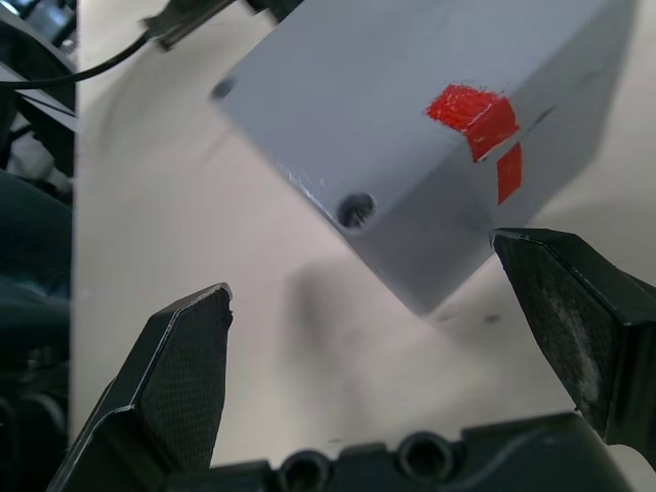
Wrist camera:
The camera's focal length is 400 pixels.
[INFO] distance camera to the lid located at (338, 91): 8.4 cm
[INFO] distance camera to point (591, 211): 10.9 cm
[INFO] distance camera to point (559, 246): 7.7 cm
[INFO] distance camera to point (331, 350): 11.6 cm
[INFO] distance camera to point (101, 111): 22.2 cm
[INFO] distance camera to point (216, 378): 8.8 cm
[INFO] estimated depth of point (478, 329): 10.5 cm
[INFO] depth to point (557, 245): 7.7 cm
